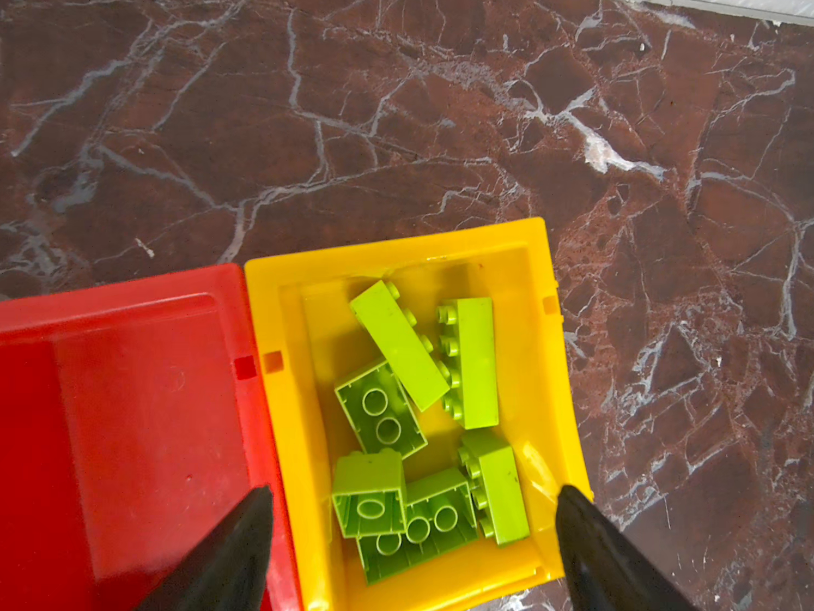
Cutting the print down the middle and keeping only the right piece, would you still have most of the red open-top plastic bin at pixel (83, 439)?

No.

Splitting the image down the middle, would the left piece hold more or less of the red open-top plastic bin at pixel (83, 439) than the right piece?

More.

